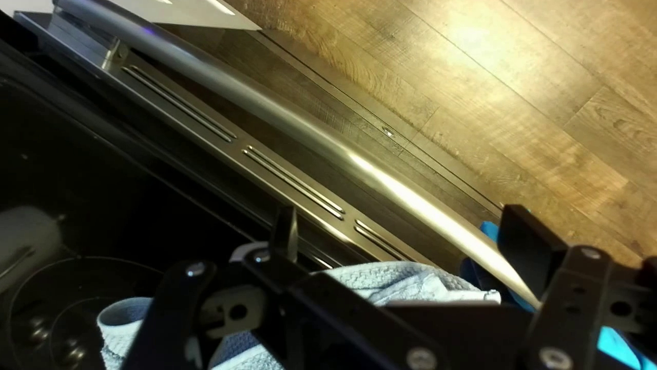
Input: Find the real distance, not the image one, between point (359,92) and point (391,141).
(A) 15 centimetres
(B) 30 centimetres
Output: B
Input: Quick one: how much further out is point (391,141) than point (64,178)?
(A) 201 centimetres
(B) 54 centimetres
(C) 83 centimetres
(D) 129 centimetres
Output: B
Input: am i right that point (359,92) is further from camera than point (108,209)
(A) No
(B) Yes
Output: B
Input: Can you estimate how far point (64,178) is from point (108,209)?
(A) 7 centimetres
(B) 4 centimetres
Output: B
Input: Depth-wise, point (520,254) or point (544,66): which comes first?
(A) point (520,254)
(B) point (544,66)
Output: A
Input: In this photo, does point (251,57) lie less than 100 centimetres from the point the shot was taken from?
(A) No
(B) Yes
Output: B
